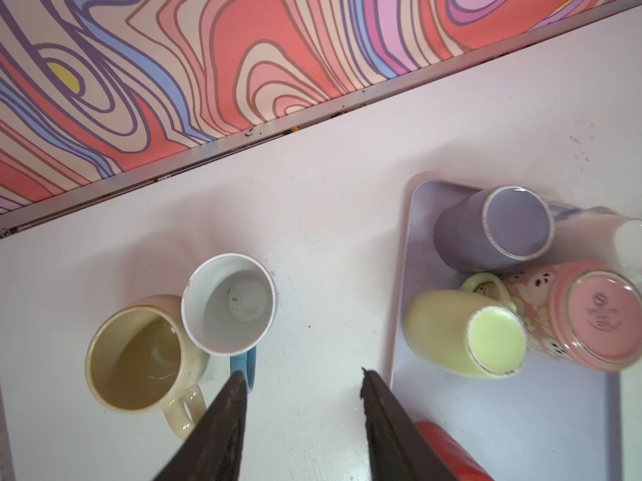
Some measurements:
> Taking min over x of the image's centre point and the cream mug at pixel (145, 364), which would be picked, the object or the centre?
the object
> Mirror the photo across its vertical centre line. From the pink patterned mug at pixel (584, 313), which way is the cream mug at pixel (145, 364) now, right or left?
right
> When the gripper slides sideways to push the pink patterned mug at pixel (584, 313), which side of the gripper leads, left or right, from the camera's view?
right
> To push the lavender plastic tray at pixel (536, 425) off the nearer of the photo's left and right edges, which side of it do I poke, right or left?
left
